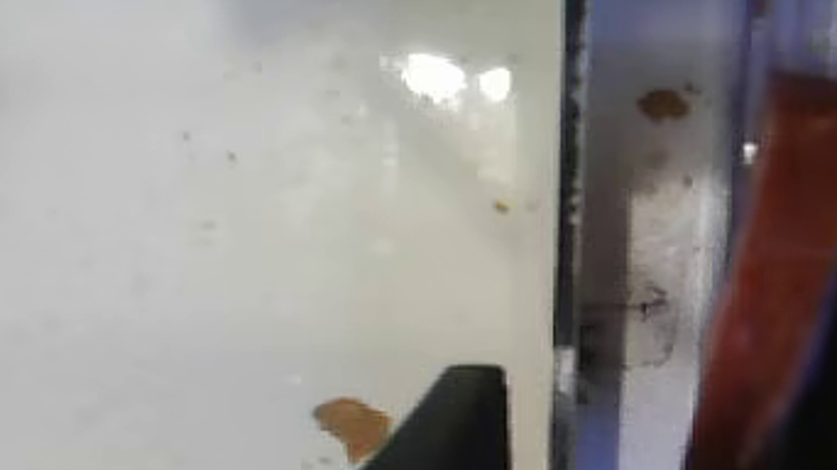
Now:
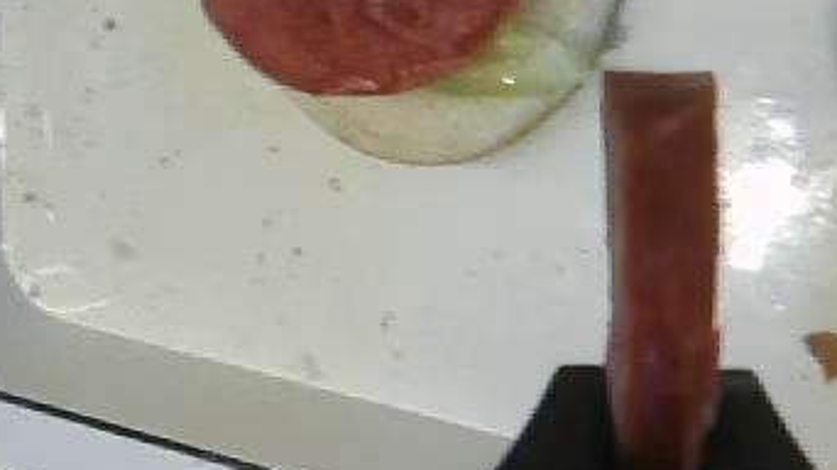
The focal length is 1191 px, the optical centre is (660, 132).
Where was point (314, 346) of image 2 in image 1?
out of view
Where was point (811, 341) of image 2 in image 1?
[324, 414]
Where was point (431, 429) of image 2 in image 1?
out of view
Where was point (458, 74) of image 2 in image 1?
out of view
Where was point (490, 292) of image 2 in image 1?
out of view
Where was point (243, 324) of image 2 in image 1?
out of view
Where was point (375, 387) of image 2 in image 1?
out of view
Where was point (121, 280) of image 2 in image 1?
out of view
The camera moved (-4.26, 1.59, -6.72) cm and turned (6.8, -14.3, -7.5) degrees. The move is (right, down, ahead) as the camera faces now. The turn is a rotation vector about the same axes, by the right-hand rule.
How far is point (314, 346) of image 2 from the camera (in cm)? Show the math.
Match in image 1: out of view, so can't triangulate
Depth by eye ≈ 28.4 cm
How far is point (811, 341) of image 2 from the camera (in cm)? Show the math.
Match in image 1: (324, 414)
Lens distortion: small
With the camera's turn undone = (324, 414) rotated by (-6.8, 14.3, 7.5) degrees = (581, 526)
Shift in x = 581 − 811 = -230 px
Pixels from centre = 581 − 660 = -79 px
Depth = (focal length × move right − pixels from centre × move ahead) / shift = (1191 × (-4.26) − (-79) × (-6.72)) / (-230) = (-5073.66 − 530.88) / (-230) = -5604.54 / (-230) = 24.4 cm
